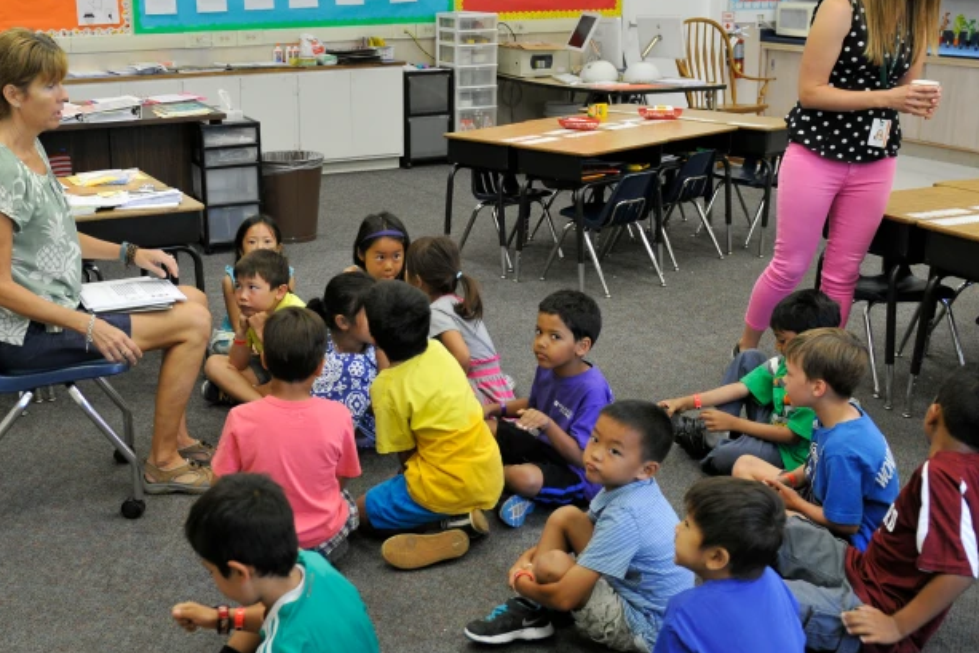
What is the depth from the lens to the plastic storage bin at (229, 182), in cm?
626.6
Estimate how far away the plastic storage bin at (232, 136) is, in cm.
619.9
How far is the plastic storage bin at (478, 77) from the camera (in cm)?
870.3
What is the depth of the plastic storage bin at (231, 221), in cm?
631.2
